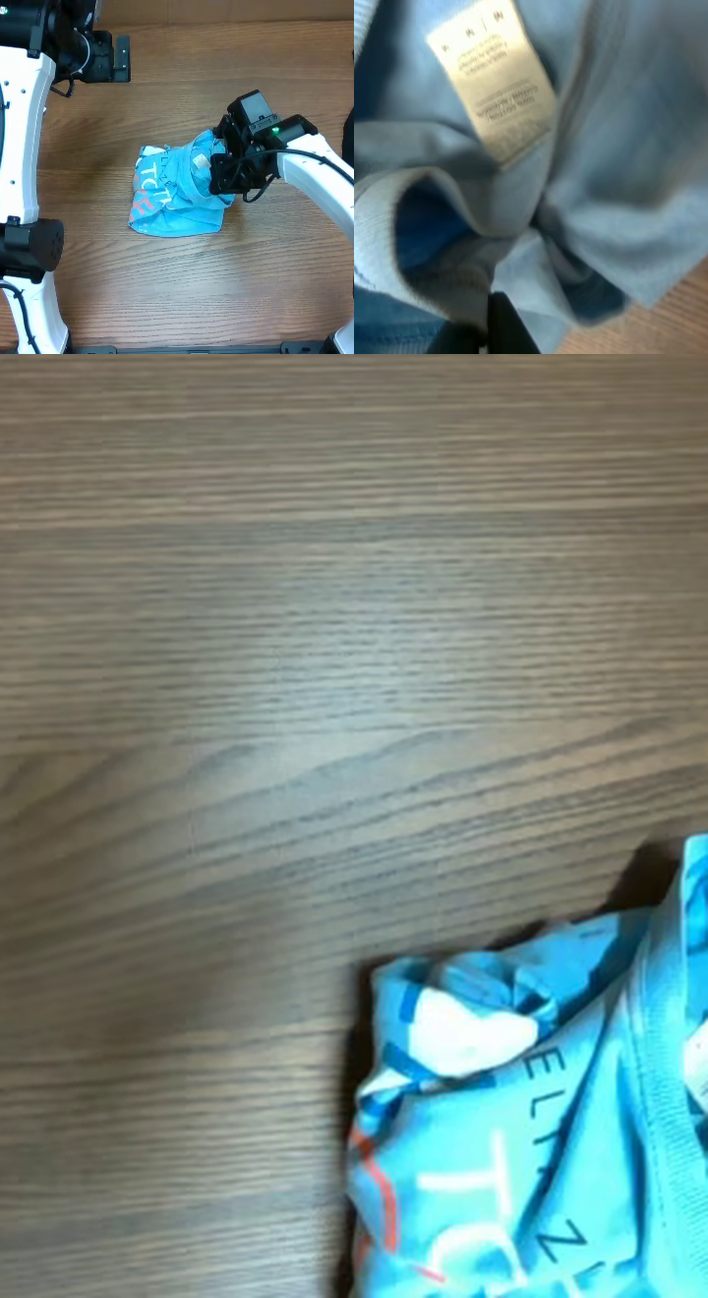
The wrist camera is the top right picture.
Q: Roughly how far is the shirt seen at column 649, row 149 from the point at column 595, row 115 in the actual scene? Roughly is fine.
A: About 2 centimeters
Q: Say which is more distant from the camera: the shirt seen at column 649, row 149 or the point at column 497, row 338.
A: The shirt seen at column 649, row 149
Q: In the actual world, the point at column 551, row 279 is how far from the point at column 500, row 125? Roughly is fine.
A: About 6 centimeters
